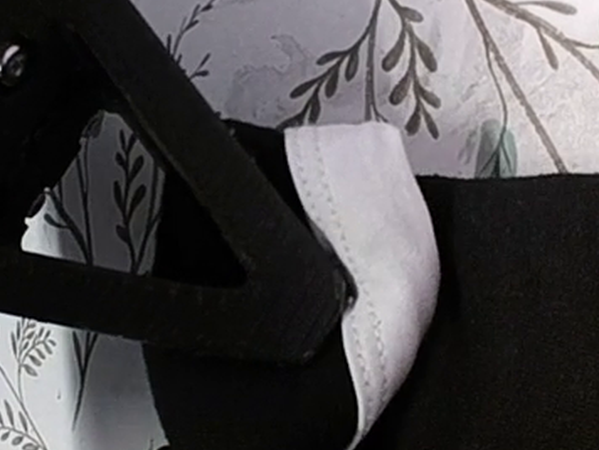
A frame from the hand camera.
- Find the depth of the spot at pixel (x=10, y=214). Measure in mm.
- 98 millimetres or so.
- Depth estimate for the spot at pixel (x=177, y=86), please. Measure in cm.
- Its depth is about 7.8 centimetres.
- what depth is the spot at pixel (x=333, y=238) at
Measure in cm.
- 8.6 centimetres, roughly.
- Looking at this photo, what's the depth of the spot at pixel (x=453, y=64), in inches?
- About 4.0 inches.
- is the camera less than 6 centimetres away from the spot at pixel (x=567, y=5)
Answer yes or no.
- No.
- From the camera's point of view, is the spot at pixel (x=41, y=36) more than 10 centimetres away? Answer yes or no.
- No.
